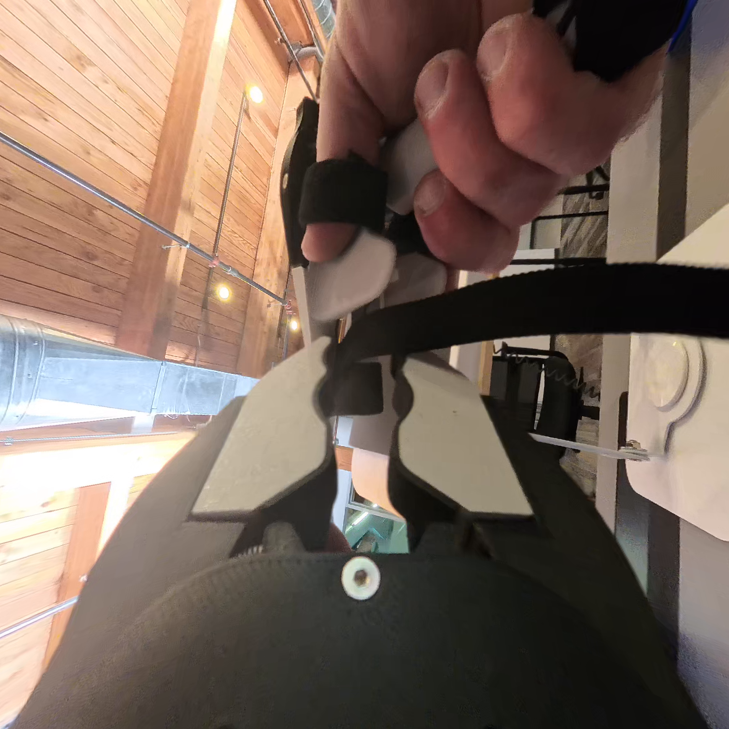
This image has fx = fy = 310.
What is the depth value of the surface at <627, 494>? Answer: 13.0 in
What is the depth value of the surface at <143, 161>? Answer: 93.4 in
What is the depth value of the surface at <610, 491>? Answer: 14.6 in
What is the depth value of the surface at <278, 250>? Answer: 137.4 in
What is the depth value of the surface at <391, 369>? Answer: 4.7 in
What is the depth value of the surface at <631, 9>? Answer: 2.7 in
